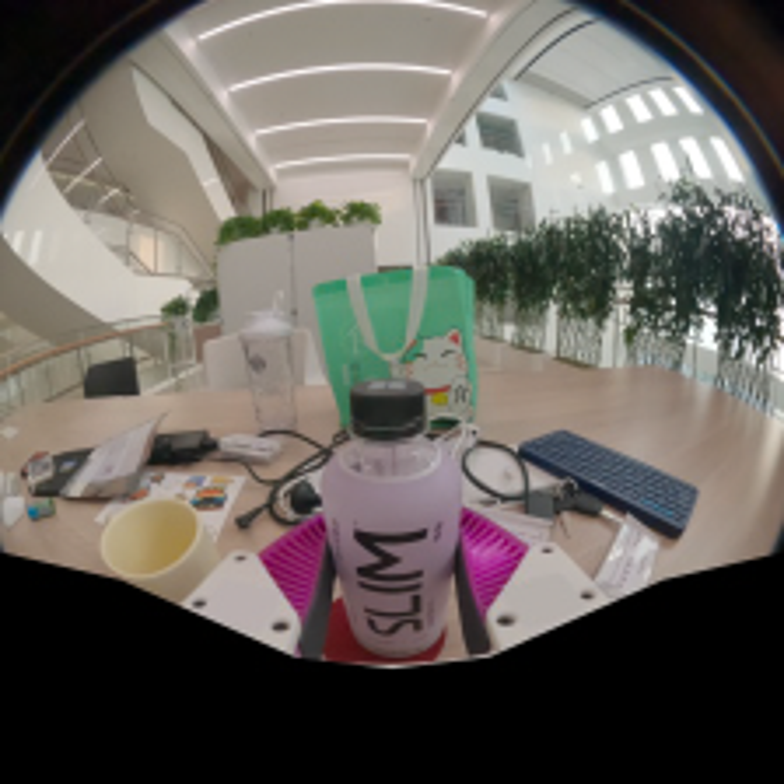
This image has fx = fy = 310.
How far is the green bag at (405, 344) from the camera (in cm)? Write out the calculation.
True size ≈ 24.1 cm
Edges: (323, 349), (470, 341)
Apparent size = √((470 - 323)² + (349 - 341)²) = 147 px
Distance from the camera = focal length · true size / apparent size = 310 · 24.1 / 147 = 50.8 cm
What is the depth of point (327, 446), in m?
0.461
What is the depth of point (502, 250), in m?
3.363
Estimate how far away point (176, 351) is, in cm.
297.8
